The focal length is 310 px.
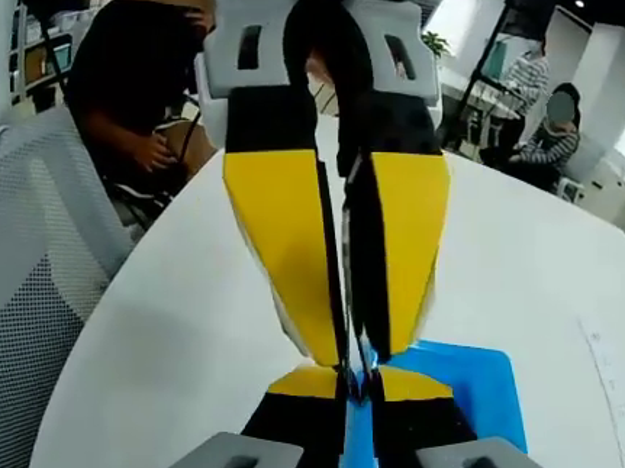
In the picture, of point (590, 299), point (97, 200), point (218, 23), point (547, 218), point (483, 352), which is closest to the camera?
point (218, 23)

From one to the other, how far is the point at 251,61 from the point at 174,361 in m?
0.210

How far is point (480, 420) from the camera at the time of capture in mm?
186

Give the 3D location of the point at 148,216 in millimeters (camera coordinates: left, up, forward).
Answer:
(454, 45, 759)

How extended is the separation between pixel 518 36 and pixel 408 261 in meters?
1.906

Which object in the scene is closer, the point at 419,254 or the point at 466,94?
the point at 419,254

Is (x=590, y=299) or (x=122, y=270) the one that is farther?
(x=590, y=299)

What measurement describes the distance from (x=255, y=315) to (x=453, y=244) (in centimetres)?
27.3

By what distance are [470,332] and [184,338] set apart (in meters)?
0.267

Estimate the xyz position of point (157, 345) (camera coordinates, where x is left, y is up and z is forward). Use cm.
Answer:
(12.5, -8.6, 20.8)

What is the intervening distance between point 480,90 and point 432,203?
2.159m

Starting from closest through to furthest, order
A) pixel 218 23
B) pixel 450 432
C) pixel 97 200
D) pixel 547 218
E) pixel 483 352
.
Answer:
pixel 450 432 < pixel 218 23 < pixel 483 352 < pixel 97 200 < pixel 547 218

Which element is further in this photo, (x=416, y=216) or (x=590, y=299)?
(x=590, y=299)

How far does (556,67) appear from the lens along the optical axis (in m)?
2.874

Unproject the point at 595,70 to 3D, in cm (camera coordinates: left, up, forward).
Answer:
(-348.0, 213.7, 220.0)

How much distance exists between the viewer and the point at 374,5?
3.62 inches

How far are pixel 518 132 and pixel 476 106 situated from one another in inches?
20.81

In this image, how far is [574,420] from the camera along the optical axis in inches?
7.35

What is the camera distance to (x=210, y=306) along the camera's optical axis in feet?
0.809

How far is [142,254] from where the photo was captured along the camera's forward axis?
0.882ft

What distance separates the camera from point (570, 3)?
2.101 m

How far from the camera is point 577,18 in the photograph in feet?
7.417

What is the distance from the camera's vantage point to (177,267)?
26.9 centimetres
